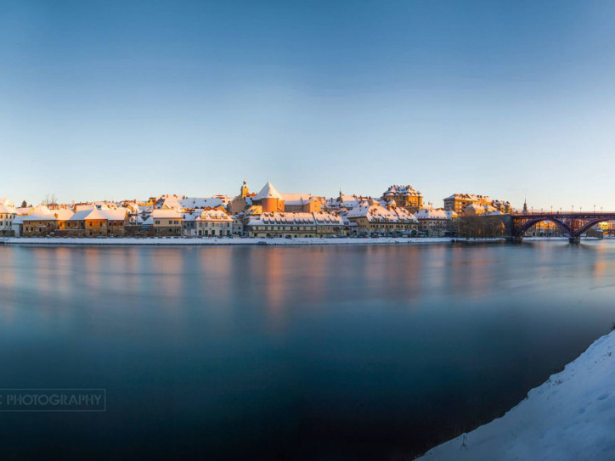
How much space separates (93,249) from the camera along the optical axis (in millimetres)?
51674

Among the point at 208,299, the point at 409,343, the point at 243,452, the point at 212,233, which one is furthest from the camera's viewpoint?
the point at 212,233

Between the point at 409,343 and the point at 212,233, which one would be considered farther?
the point at 212,233

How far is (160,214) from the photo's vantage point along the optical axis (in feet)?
252

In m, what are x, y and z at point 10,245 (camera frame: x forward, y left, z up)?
(61.15, 42.91, -2.24)

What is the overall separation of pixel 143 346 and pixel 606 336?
10.3m

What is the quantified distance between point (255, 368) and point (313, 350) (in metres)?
1.66

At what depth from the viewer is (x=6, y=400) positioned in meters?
6.87

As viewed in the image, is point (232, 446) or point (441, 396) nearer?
point (232, 446)

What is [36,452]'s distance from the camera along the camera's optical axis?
541 cm

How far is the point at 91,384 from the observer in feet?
24.7

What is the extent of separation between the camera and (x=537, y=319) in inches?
499

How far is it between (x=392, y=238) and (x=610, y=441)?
6515cm

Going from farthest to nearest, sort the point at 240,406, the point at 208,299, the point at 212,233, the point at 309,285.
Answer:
the point at 212,233 → the point at 309,285 → the point at 208,299 → the point at 240,406

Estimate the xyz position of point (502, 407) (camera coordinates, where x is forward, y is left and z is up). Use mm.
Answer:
(6414, -2956, -2684)

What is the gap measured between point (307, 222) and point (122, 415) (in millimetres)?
72159

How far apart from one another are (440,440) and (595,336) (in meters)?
7.40

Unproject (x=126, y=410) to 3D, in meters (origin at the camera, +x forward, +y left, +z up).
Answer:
(6.49, 2.77, -2.77)

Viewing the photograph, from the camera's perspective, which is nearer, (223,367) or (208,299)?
(223,367)

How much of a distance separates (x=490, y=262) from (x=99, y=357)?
3199 cm

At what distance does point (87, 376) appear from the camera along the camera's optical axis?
7880 millimetres

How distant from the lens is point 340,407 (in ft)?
21.6

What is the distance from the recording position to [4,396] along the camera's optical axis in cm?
701
